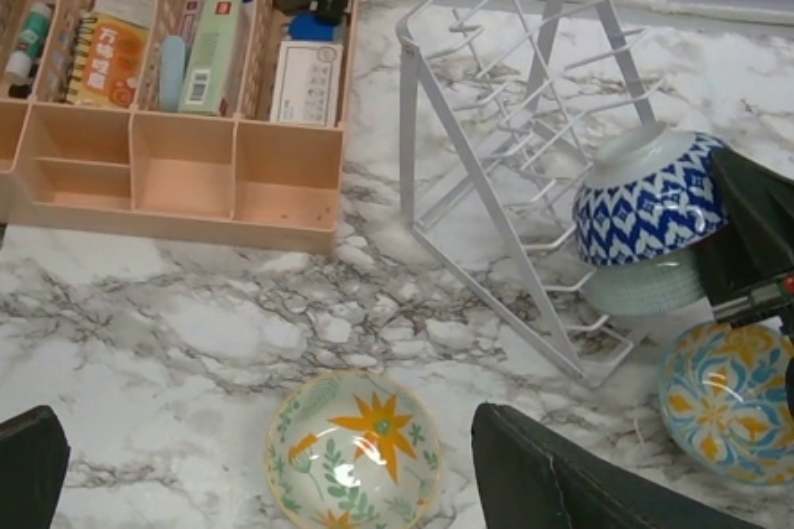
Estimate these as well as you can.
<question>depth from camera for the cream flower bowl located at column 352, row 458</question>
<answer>Approximately 52.5 cm.</answer>
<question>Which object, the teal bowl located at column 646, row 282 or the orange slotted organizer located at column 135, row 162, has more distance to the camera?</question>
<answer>The orange slotted organizer.</answer>
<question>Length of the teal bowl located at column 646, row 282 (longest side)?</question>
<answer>Approximately 7.4 cm.</answer>
